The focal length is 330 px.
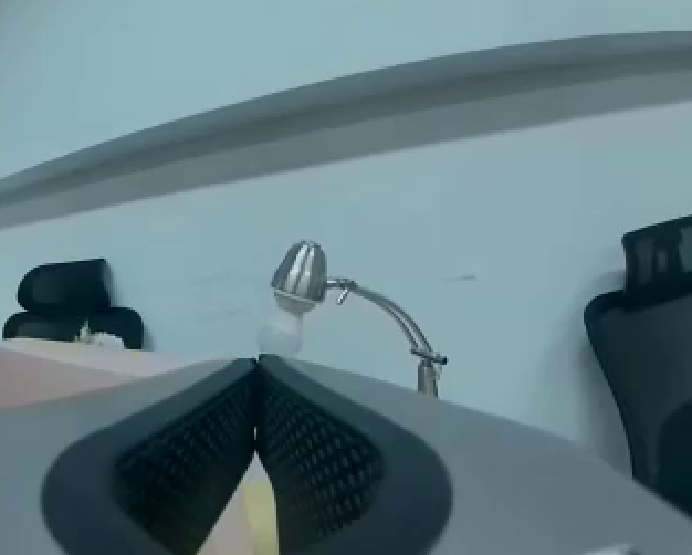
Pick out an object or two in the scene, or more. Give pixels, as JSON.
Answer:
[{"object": "box", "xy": [67, 368]}]

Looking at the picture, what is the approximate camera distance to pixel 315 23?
2.124 ft

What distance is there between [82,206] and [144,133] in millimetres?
409

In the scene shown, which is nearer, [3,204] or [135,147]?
[135,147]

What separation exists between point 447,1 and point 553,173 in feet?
1.62

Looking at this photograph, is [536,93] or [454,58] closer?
[454,58]

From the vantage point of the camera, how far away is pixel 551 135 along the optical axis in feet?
2.60

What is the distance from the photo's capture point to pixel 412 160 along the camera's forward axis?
81.5 centimetres

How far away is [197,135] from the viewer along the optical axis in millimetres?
807

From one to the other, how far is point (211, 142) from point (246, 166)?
0.444 feet

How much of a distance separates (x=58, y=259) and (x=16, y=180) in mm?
342

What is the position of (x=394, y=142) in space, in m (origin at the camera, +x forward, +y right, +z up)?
(0.811, 0.133, 0.332)

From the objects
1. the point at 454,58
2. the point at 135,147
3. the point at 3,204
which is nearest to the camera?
the point at 454,58

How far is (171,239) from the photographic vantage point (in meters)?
0.86

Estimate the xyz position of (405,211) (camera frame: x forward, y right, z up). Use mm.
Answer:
(829, 150, 158)

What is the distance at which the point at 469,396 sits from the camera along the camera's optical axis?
2.851 feet

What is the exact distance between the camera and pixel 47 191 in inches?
34.15

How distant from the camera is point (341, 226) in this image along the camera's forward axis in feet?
2.75
